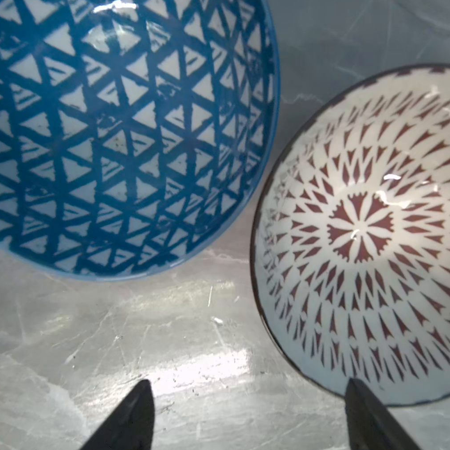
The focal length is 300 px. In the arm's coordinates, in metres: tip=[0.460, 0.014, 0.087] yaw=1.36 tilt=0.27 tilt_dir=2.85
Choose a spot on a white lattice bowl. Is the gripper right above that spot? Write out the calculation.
White lattice bowl: at (414, 234)
Going straight down, the gripper lands at: (243, 293)
Gap right in the image ≈ 0.084 m
Gap up in the image ≈ 0.035 m
Image right, in the arm's axes = (cos(yaw), sin(yaw)) = (cos(1.36), sin(1.36)) = (0.209, 0.978)
Image up, in the arm's axes = (-sin(yaw), cos(yaw)) = (-0.978, 0.209)
Move = gap right × image right + gap up × image up = 0.084 × (0.209, 0.978) + 0.035 × (-0.978, 0.209) = (-0.017, 0.089) m
Target = tip + move = (0.460, 0.014) + (-0.017, 0.089) = (0.443, 0.103) m
Distance to move = √((-0.017)² + 0.089²) = 0.091 m
Lined up (within 0.02 m)? 0.091 ≥ 0.02, so no
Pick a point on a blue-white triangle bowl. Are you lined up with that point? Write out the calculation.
Blue-white triangle bowl: at (83, 119)
Going straight down, the gripper lands at: (243, 293)
Gap right in the image ≈ -0.071 m
Gap up in the image ≈ 0.085 m
Image right, in the arm's axes = (cos(yaw), sin(yaw)) = (cos(1.36), sin(1.36)) = (0.209, 0.978)
Image up, in the arm's axes = (-sin(yaw), cos(yaw)) = (-0.978, 0.209)
Move = gap right × image right + gap up × image up = -0.071 × (0.209, 0.978) + 0.085 × (-0.978, 0.209) = (-0.098, -0.052) m
Target = tip + move = (0.460, 0.014) + (-0.098, -0.052) = (0.362, -0.038) m
Distance to move = √((-0.098)² + (-0.052)²) = 0.111 m
Lined up (within 0.02 m)? 0.111 ≥ 0.02, so no
